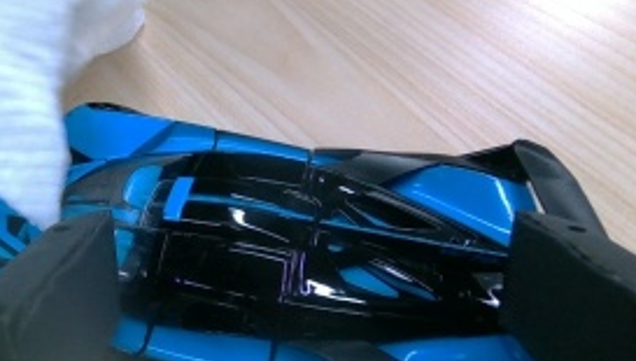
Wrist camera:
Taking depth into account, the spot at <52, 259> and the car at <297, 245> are 0.046 m apart.
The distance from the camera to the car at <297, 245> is 0.099 m.
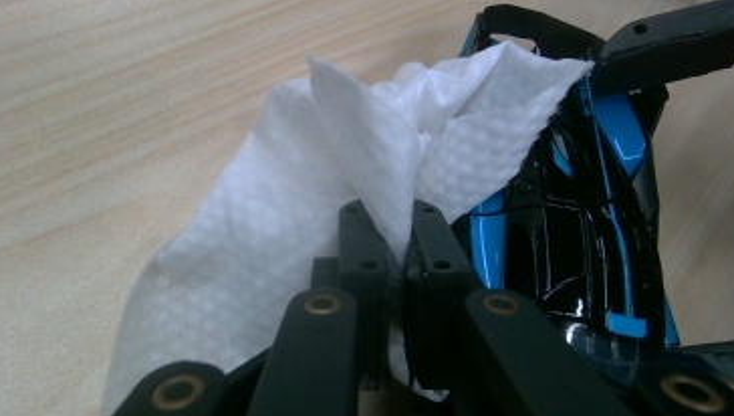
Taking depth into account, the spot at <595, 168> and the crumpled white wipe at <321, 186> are 0.070 m apart.
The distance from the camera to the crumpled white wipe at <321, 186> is 0.098 m.
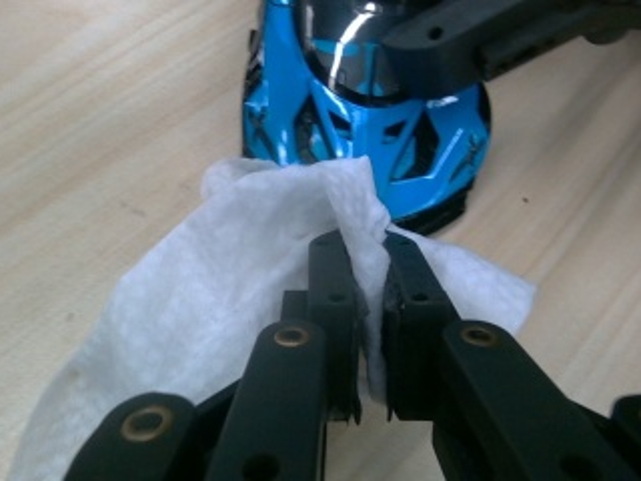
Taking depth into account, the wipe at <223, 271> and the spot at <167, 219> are 0.038 m apart.
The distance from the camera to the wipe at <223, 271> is 0.091 m.
